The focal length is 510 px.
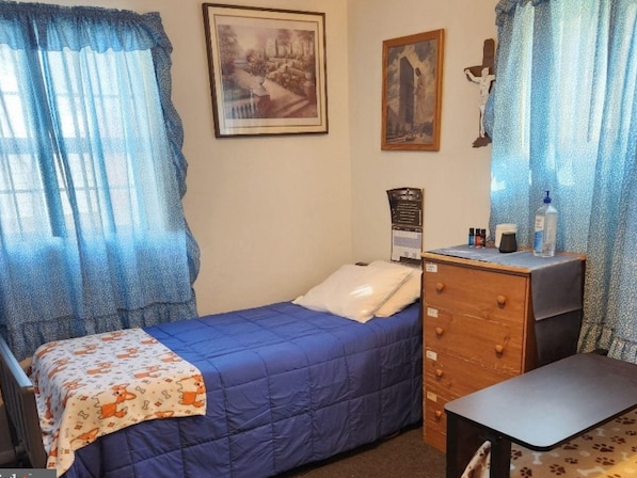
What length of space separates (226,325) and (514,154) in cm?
163

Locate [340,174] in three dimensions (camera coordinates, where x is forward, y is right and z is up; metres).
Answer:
(3.38, 0.15, 0.42)

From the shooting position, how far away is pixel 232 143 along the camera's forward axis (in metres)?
2.93

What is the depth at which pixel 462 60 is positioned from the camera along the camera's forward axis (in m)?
2.58

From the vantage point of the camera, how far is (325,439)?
7.81 ft

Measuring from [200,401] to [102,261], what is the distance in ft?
3.08

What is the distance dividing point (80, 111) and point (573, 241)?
228 centimetres

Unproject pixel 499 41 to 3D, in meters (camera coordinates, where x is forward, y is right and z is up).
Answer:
(2.30, 0.81, 0.88)

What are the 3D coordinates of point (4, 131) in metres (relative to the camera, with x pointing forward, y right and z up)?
(2.28, -1.40, 0.48)

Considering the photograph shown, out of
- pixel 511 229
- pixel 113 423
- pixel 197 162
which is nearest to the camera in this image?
pixel 113 423

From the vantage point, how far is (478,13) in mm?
2465

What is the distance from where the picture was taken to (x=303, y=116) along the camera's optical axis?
10.3ft

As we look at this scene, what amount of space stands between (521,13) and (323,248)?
1760mm

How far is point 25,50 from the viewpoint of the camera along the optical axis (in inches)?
89.0

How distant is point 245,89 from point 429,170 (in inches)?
44.5

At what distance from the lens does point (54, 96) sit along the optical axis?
7.70 ft

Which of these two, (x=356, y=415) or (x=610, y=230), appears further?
(x=356, y=415)

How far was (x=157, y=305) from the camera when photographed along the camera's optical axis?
2.74 metres

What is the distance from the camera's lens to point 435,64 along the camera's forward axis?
2696 mm

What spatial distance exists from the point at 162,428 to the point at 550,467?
1363 mm

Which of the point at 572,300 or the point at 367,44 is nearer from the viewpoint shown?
the point at 572,300

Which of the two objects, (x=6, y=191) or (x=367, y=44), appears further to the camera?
(x=367, y=44)

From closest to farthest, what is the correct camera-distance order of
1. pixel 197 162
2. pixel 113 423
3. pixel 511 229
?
1. pixel 113 423
2. pixel 511 229
3. pixel 197 162
